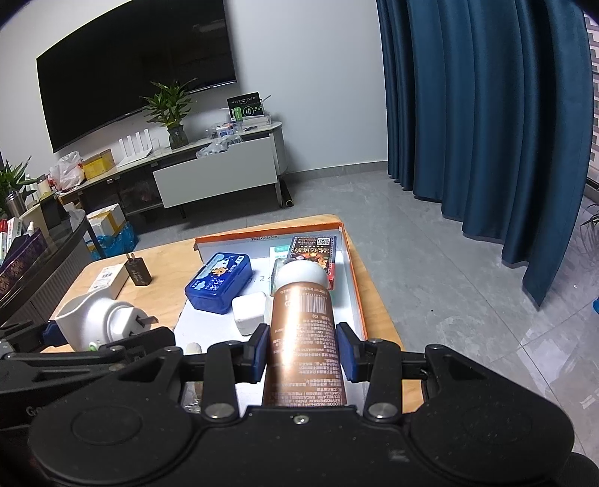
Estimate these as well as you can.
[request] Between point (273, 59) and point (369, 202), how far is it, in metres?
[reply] 1.032 metres
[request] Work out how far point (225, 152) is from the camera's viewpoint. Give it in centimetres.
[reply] 120.6 centimetres
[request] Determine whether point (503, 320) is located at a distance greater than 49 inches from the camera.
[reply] nope
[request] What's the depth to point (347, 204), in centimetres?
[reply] 145.5 centimetres
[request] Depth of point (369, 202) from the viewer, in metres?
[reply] 1.453 metres
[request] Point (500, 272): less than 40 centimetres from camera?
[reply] nope
